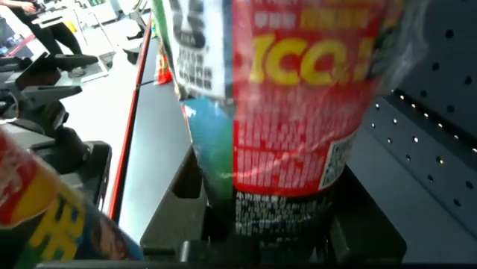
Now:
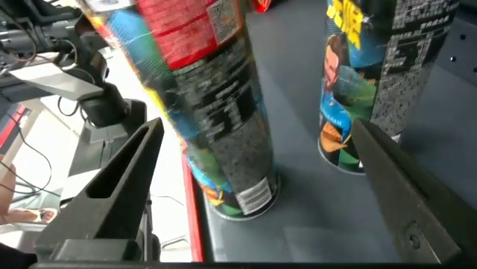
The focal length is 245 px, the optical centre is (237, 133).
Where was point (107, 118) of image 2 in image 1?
[62, 169]
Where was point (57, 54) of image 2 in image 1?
[3, 104]
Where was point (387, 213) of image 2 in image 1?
on the gripper
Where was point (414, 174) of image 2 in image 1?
on the gripper
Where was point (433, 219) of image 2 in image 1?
on the gripper
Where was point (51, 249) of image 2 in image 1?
on the gripper
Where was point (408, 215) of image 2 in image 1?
on the gripper
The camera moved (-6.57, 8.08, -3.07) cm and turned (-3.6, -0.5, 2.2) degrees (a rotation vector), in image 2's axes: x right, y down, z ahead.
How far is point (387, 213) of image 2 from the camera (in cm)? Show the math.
In image 1: it moves with the camera, so can't triangulate
Depth by eye ≈ 9.2 cm
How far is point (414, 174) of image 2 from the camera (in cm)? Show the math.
In image 1: it moves with the camera, so can't triangulate
Depth by eye ≈ 8.4 cm
